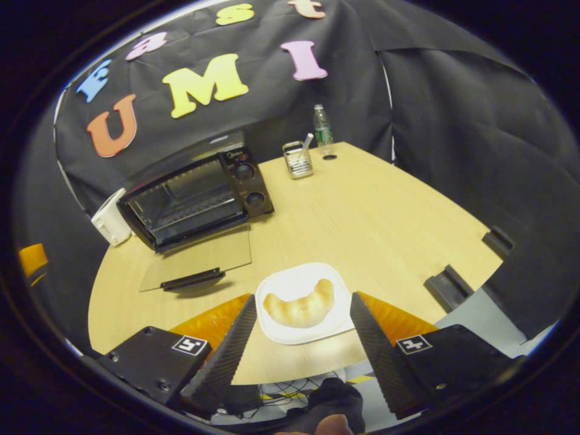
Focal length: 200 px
Q: Measure the white plate at 301,278 to the croissant at 301,306, straight line. Give it in centimeters.
A: 5.5
Q: Could you work out the distance between the surface at 141,169 and the surface at 402,232, in centimeters?
A: 102.4
Q: Depth to the surface at 140,189, please. Give it in centimeters.
A: 32.1
Q: Would you say the surface at 215,220 is behind the surface at 402,232, depth-wise, from the camera's view?
A: yes
